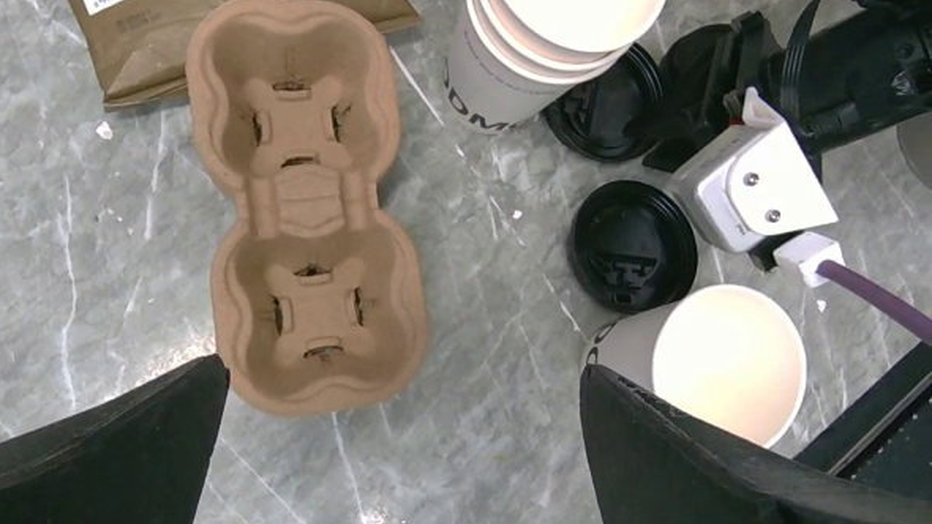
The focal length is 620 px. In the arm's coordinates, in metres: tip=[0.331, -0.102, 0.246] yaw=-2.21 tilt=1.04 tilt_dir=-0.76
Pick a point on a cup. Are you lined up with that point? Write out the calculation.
Cup: pixel (719, 354)
Spot straight below the gripper: (348, 382)
Error right in the image ≈ 0.189 m
Error up in the image ≈ 0.017 m
Image right, in the arm's axes = (cos(yaw), sin(yaw)) = (cos(-2.21), sin(-2.21)) = (-0.597, -0.803)
Image up, in the arm's axes = (-sin(yaw), cos(yaw)) = (0.803, -0.597)
Move = error right × image right + error up × image up = 0.189 × (-0.597, -0.803) + 0.017 × (0.803, -0.597) = (-0.099, -0.162) m
Goal = tip + move = (0.331, -0.102) + (-0.099, -0.162) = (0.232, -0.264) m
Length of the move = √((-0.099)² + (-0.162)²) = 0.190 m
Lined up (within 0.02 m)? 0.190 ≥ 0.02, so no
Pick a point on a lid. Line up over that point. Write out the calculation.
Lid: pixel (590, 120)
Spot straight below the gripper: (348, 382)
Error right in the image ≈ 0.162 m
Error up in the image ≈ 0.179 m
Image right, in the arm's axes = (cos(yaw), sin(yaw)) = (cos(-2.21), sin(-2.21)) = (-0.597, -0.803)
Image up, in the arm's axes = (-sin(yaw), cos(yaw)) = (0.803, -0.597)
Move = error right × image right + error up × image up = 0.162 × (-0.597, -0.803) + 0.179 × (0.803, -0.597) = (0.047, -0.237) m
Goal = tip + move = (0.331, -0.102) + (0.047, -0.237) = (0.378, -0.339) m
Length of the move = √(0.047² + (-0.237)²) = 0.242 m
Lined up already (within 0.02 m)? 0.242 ≥ 0.02, so no
